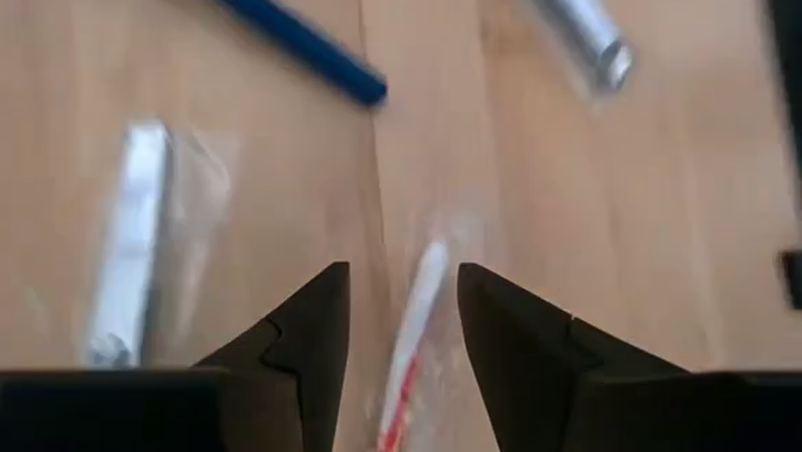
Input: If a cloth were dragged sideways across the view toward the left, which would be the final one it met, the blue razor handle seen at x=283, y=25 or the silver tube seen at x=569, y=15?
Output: The blue razor handle.
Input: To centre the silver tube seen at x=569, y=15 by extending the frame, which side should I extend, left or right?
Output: Right.
